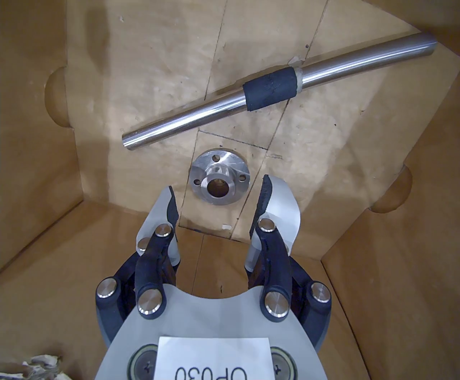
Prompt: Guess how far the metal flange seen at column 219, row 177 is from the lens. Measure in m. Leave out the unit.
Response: 0.15

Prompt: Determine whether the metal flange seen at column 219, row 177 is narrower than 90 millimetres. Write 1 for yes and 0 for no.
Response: 1

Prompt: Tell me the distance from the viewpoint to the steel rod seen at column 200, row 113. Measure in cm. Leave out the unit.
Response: 12

